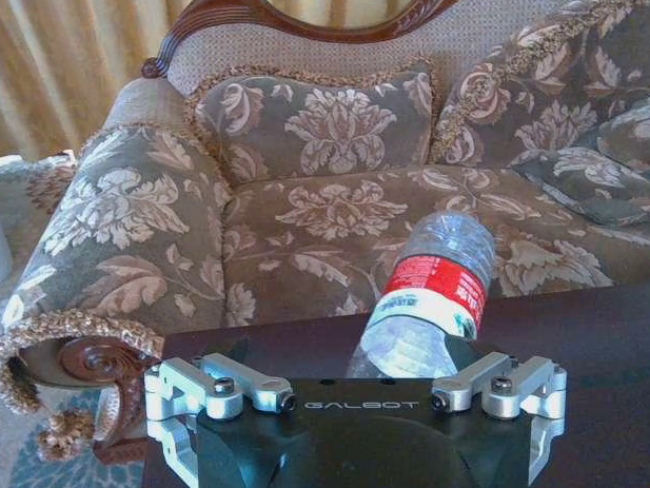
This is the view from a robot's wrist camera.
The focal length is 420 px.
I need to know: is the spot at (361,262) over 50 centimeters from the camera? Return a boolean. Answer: True
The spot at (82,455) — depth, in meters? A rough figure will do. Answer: 0.99
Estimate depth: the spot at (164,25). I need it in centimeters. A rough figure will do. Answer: 163
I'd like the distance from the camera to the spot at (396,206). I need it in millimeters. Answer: 1068
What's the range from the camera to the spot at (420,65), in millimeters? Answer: 1210
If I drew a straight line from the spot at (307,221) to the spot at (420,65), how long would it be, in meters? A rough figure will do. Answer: 0.61
